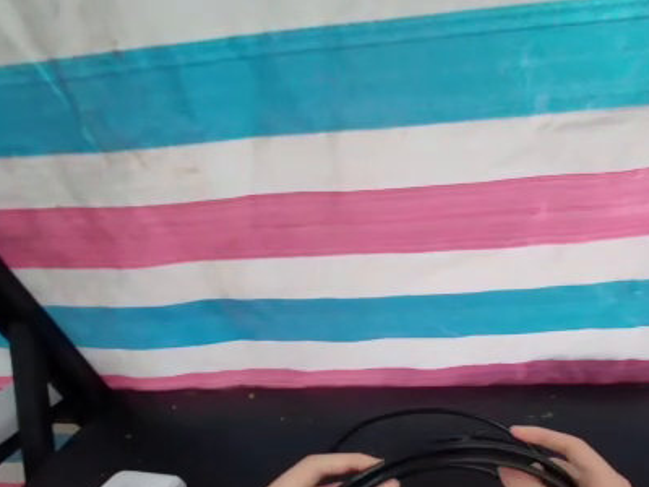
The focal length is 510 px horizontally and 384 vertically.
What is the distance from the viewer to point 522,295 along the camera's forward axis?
0.457 meters

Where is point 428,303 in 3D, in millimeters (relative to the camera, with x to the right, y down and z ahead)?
(98, 71, 479)

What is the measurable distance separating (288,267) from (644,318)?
0.356 m

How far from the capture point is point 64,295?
583mm

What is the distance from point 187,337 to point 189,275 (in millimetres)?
105

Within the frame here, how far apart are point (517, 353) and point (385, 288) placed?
0.588 ft

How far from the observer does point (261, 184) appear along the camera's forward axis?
463 millimetres

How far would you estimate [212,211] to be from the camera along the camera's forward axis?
1.609 feet

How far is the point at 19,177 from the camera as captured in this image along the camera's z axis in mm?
524

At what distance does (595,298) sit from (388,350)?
0.233 metres

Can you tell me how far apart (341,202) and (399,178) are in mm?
56

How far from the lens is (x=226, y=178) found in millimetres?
466

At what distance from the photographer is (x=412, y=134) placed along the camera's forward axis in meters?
0.409

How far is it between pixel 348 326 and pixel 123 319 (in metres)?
0.241

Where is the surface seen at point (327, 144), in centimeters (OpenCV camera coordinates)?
(0.7, -9.2, 43.4)

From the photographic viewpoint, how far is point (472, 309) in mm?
473

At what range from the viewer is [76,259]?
554 millimetres

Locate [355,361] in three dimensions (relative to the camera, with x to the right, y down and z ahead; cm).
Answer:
(3.3, 17.3, 56.7)
